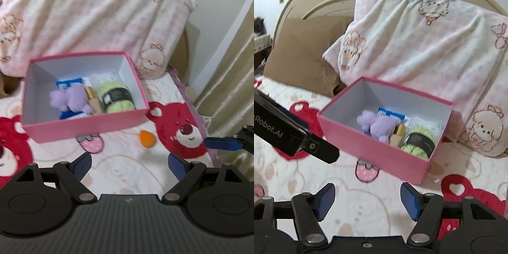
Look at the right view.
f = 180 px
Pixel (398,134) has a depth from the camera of 18.6 inches.
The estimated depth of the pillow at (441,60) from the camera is 17.3 inches.
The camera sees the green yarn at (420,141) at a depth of 15.6 inches.
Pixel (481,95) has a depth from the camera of 16.0 inches.
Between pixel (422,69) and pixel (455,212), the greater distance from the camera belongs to pixel (422,69).
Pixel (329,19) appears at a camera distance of 25.3 inches.
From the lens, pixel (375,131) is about 18.0 inches away.
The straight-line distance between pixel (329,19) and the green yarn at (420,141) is 24.8 inches.
